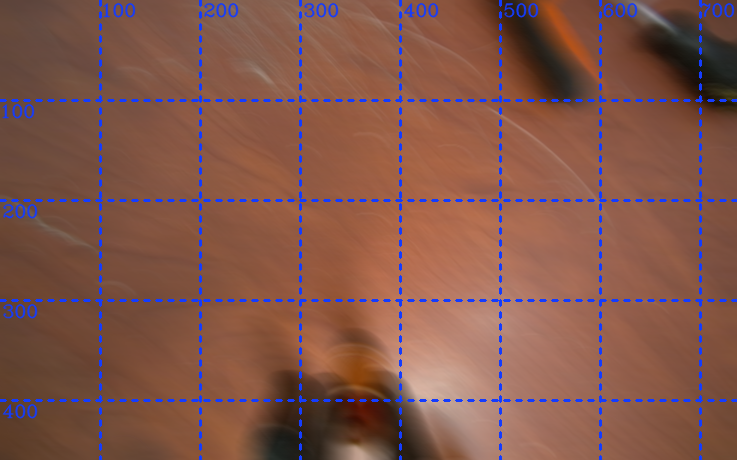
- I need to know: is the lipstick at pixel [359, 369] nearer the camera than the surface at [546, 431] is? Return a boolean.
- True
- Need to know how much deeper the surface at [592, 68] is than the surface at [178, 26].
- 1.0 inches
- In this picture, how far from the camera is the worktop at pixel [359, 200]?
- 6.5 inches
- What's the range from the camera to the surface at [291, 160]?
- 6.3 inches
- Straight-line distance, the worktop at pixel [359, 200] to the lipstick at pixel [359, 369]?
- 3.9 inches
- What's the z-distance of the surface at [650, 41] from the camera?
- 7.2 inches
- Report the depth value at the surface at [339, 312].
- 6.3 inches
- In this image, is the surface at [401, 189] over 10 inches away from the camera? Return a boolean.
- False
